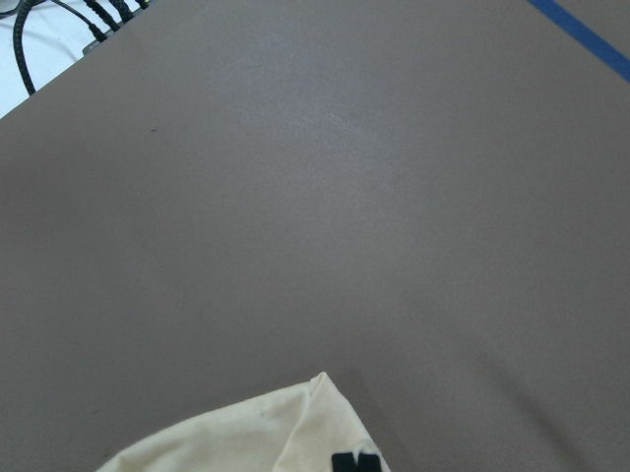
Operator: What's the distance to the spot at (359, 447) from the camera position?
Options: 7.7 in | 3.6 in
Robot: 7.7 in
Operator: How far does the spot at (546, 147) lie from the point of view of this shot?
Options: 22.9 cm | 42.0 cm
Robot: 22.9 cm
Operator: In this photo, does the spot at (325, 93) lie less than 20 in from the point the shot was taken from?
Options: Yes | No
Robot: Yes
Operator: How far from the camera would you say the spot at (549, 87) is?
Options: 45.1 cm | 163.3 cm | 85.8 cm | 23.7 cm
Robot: 23.7 cm
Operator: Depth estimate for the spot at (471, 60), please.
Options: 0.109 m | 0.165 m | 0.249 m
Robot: 0.249 m
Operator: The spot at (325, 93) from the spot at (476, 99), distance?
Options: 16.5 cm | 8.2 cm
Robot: 8.2 cm
